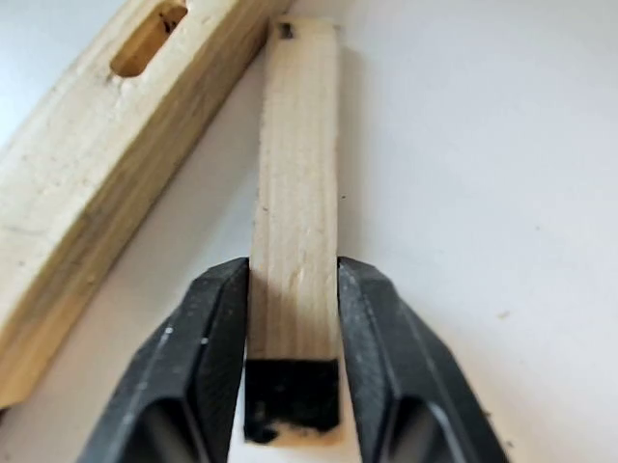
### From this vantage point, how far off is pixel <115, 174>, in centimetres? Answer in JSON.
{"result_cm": 8.7}

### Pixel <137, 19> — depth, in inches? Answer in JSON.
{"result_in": 3.9}

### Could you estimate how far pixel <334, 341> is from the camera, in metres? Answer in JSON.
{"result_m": 0.086}

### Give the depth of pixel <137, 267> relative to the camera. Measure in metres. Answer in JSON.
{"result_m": 0.106}

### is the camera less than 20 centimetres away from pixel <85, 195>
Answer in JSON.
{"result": true}

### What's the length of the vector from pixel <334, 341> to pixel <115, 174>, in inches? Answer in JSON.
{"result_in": 3.2}

